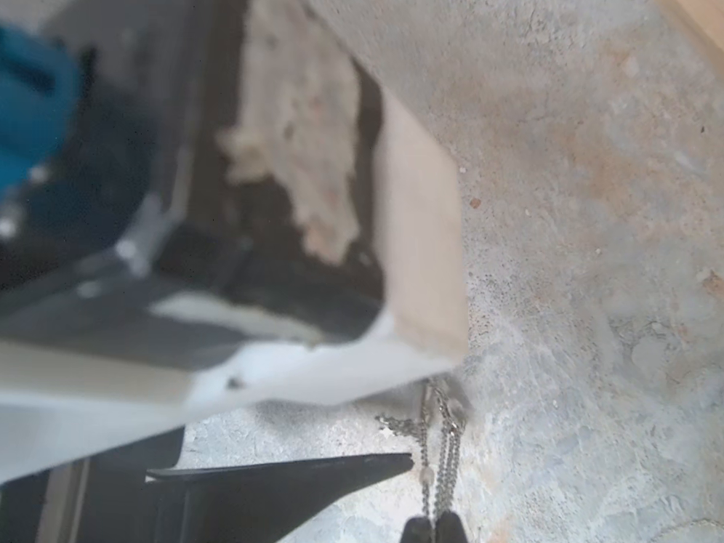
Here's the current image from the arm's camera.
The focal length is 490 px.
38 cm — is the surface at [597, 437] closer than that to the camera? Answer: yes
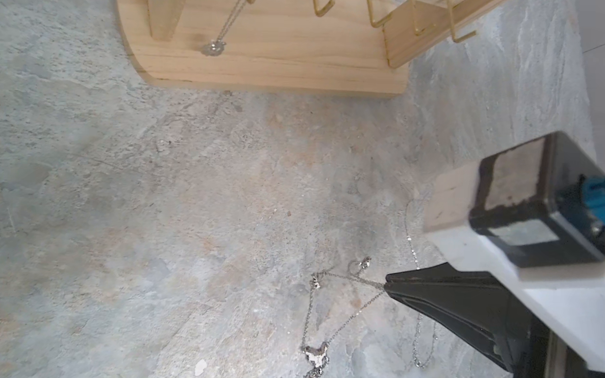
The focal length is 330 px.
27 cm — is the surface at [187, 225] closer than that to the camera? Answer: yes
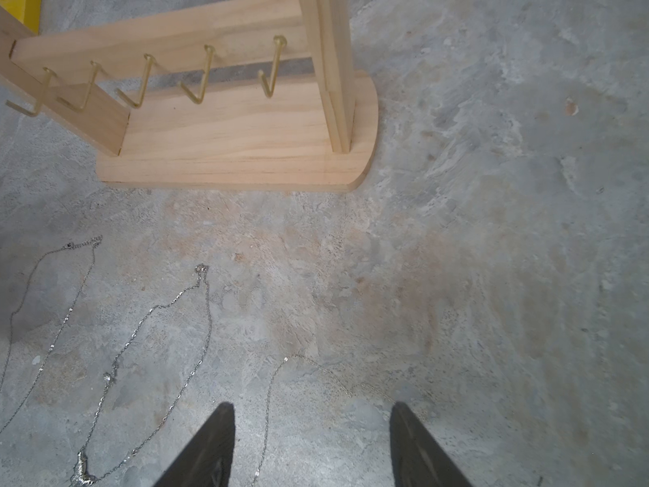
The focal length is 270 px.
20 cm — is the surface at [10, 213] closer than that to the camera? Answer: no
